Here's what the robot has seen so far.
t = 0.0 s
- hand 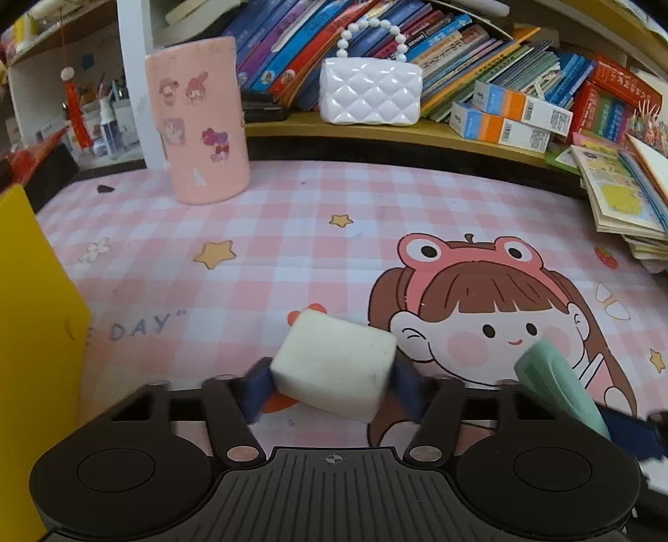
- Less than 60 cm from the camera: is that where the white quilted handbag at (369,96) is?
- yep
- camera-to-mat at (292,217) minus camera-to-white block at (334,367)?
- 13.9 cm
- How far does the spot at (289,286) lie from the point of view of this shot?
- 21.2 cm
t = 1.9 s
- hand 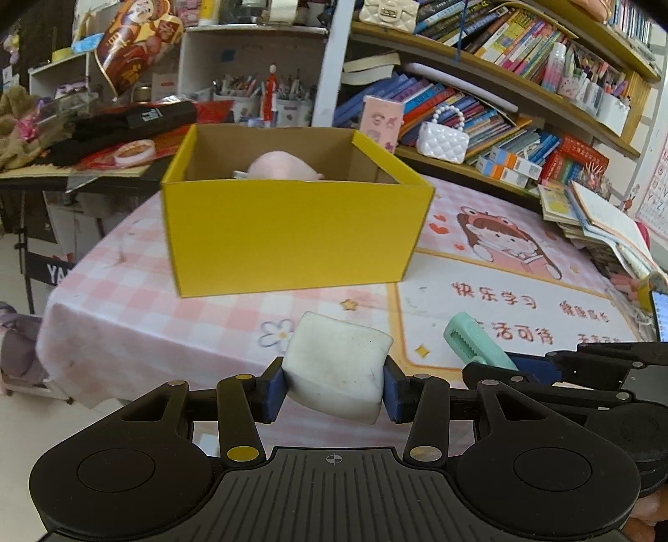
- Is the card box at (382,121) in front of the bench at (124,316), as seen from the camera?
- nope
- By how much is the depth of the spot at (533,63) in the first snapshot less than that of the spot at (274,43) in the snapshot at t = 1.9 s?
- 44.3 cm
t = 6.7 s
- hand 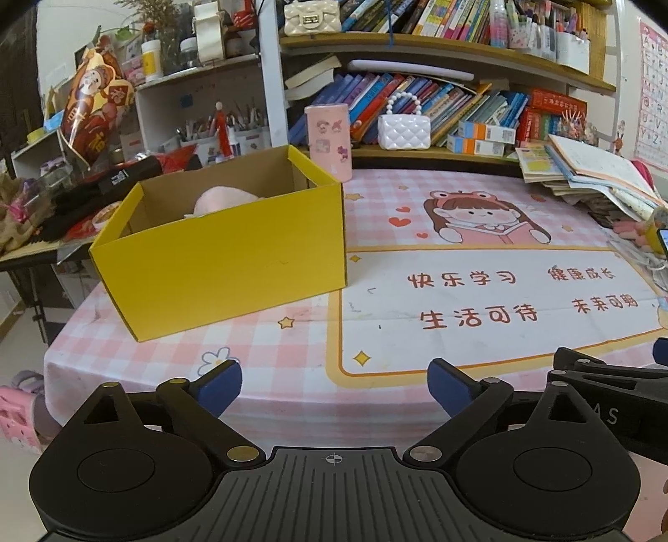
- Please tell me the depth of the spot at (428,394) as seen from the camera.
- 22.7 cm
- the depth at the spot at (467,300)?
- 31.0 cm
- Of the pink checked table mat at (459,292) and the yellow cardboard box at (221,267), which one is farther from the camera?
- the pink checked table mat
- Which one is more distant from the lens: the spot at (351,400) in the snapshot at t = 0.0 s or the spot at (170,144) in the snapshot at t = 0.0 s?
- the spot at (170,144) in the snapshot at t = 0.0 s
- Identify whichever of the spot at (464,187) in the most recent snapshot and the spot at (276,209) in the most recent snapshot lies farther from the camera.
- the spot at (464,187) in the most recent snapshot
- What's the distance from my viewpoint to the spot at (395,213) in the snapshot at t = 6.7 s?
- 48.4 cm
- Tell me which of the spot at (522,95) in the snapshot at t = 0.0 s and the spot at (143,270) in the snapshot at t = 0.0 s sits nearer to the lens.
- the spot at (143,270) in the snapshot at t = 0.0 s
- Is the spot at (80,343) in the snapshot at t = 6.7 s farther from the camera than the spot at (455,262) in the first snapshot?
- yep
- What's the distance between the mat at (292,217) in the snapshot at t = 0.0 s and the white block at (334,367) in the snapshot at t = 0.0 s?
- 17.3 cm
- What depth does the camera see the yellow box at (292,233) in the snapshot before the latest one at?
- 25.8 cm
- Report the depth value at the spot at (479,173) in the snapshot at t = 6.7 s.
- 70.3 cm
